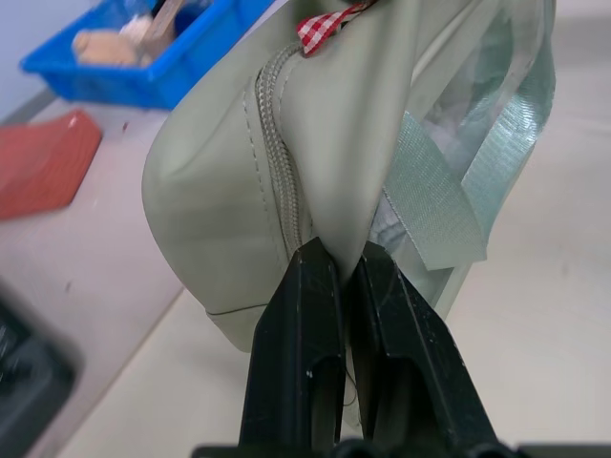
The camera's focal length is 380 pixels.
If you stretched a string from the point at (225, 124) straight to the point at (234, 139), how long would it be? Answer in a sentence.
The real-world distance between the point at (225, 124) and the point at (234, 139) is approximately 0.2 in.
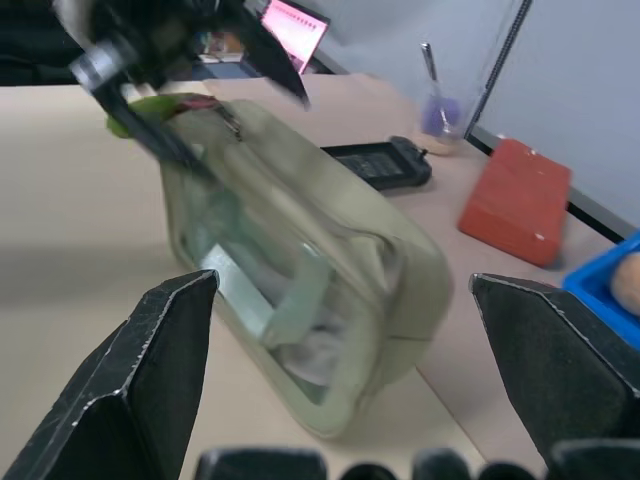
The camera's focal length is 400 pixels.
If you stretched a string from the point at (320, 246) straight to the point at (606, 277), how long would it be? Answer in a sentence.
The real-world distance between the point at (320, 246) and the point at (606, 277) is approximately 16.1 in.
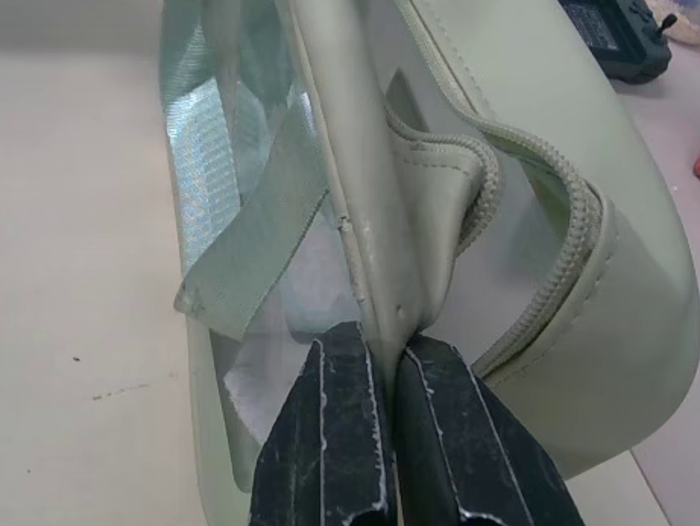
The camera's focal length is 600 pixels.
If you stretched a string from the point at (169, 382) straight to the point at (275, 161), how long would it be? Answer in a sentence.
The real-world distance between the point at (169, 382) and the point at (275, 161) is approximately 5.5 in.
